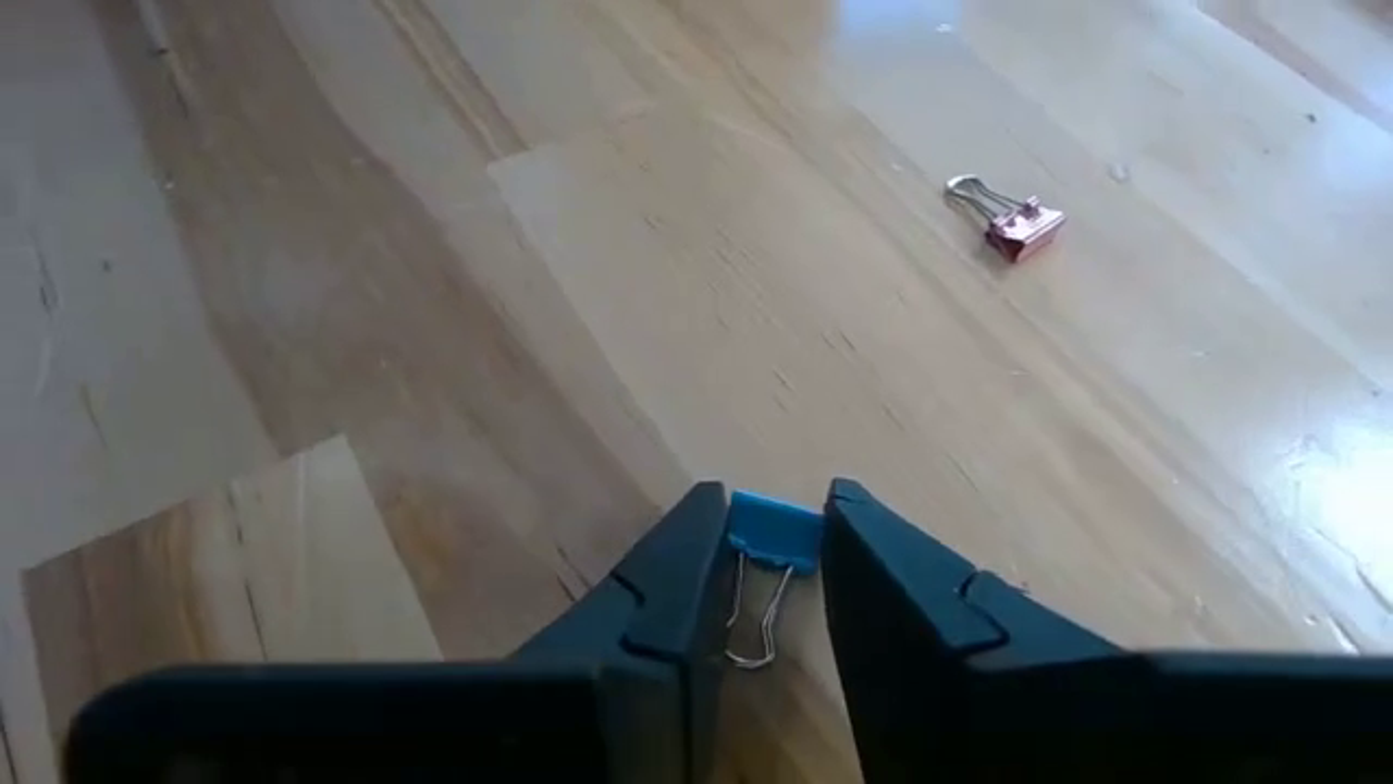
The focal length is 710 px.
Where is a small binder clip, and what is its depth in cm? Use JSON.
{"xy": [1024, 221], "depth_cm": 13.3}
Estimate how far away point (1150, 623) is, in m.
0.101
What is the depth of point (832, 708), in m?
0.090
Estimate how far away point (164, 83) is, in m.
0.126
